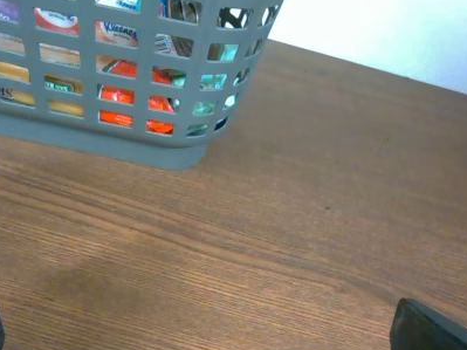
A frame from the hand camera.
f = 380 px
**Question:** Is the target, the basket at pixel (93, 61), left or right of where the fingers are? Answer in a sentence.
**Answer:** With the gripper as reference, the basket sits to the left.

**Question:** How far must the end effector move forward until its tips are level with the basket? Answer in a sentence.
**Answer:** The along-axis distance from the fingertips to the basket works out to 18.8 centimeters.

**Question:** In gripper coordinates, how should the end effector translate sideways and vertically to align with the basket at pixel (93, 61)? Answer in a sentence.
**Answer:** To center the basket at pixel (93, 61) on the tool axis, the gripper moves 7.1 centimeters to the left and 3.8 centimeters up.

